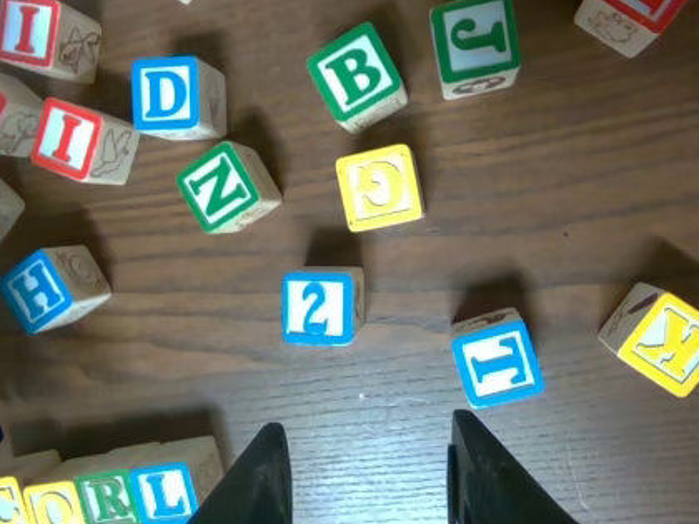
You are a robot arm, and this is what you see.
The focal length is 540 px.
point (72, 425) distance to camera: 0.28 meters
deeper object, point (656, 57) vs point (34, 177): point (34, 177)
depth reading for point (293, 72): 0.25 meters
